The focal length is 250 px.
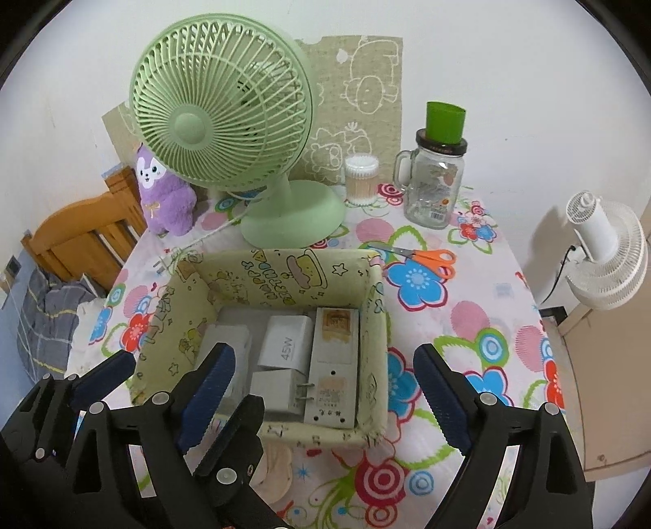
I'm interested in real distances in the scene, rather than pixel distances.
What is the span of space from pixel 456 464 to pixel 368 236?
31.6cm

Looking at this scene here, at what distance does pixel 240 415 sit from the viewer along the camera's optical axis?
0.283 feet

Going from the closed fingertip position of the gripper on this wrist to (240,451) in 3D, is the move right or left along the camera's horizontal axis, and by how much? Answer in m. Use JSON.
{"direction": "left", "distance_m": 0.031}

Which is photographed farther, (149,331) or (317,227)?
(317,227)

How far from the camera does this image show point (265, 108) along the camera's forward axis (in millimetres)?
168

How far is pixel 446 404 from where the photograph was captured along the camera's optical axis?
0.076 meters

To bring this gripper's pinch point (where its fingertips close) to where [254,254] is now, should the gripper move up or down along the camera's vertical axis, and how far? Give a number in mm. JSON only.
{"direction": "up", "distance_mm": 58}

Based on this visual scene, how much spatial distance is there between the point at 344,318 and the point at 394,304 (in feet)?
0.237

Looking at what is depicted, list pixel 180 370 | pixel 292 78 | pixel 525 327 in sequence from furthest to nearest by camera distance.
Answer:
1. pixel 525 327
2. pixel 180 370
3. pixel 292 78

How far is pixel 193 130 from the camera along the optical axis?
17.7 cm

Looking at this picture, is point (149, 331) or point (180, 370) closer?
point (149, 331)

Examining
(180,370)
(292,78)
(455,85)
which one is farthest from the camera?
(455,85)

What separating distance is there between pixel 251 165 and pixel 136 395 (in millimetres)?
234

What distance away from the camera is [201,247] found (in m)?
0.391

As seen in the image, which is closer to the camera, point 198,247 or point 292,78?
point 292,78

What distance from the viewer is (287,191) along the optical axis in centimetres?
36.0

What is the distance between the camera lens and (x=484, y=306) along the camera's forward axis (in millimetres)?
268

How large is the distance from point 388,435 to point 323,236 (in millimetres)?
275

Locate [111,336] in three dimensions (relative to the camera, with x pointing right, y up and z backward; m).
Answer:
(-0.348, -0.094, -0.293)

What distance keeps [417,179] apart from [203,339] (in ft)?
1.100

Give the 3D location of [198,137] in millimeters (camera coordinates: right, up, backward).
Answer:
(-116, 131, -184)

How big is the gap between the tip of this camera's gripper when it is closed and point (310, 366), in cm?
10.4

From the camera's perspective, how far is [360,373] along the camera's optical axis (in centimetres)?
21.0

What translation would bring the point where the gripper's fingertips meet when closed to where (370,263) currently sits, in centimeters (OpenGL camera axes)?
(3.8, 4.9, -7.8)

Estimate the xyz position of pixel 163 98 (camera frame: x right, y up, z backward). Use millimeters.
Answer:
(-146, 165, -149)

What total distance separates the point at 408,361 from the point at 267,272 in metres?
0.170

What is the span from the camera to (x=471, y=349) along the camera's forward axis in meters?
0.238
